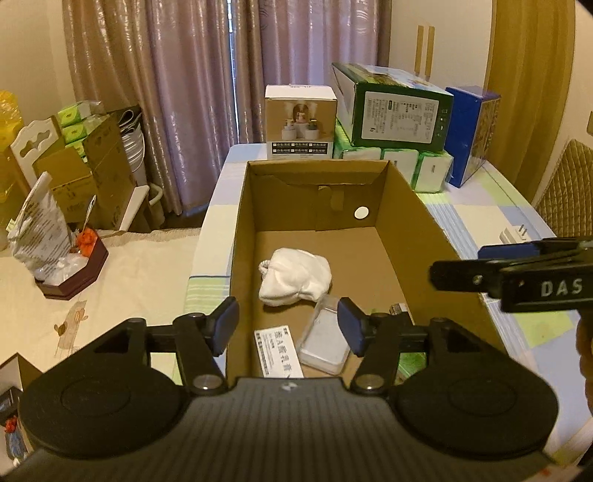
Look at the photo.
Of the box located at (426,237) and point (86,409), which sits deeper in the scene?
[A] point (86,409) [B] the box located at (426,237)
[B]
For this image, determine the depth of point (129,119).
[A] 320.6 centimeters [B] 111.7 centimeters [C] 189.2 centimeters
[B]
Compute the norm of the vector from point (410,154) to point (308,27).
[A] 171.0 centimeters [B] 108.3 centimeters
[B]
